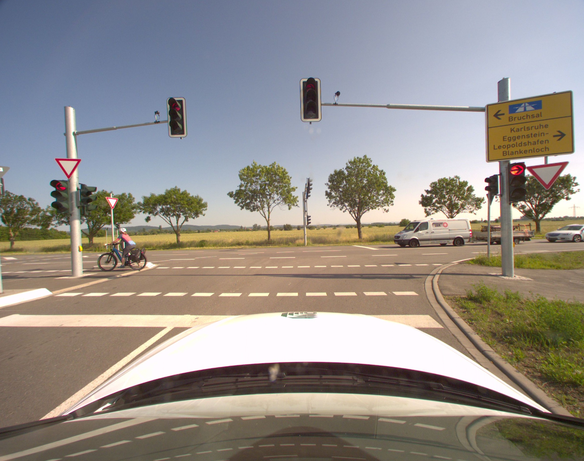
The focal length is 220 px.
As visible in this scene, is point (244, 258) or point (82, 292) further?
point (244, 258)

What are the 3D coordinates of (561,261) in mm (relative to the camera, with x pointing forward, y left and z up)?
(9484, -11501, -1388)

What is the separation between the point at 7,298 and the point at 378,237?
36.5 meters

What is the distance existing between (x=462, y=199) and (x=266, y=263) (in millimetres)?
35438

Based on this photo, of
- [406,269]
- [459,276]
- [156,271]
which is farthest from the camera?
[156,271]

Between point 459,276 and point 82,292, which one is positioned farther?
point 459,276

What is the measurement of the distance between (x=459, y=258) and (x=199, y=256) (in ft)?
49.6

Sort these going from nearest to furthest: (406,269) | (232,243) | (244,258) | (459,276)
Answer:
(459,276), (406,269), (244,258), (232,243)

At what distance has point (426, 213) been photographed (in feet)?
116

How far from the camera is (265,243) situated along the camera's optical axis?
109 ft

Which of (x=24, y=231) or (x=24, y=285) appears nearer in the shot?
(x=24, y=285)

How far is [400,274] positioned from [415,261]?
3187 millimetres

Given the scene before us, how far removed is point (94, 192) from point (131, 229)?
189 centimetres

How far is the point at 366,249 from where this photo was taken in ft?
57.6

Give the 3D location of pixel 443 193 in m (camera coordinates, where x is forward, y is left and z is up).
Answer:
(33.01, -22.29, 5.27)

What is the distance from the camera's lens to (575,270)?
770 centimetres

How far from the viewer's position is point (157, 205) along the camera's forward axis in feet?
112

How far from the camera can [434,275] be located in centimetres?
699

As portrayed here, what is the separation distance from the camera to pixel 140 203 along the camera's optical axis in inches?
1261

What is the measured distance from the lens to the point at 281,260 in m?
11.4

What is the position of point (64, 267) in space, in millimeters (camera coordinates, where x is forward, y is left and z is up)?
(10903, 11549, -1893)

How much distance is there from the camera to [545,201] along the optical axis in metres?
32.7

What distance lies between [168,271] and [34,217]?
175 feet
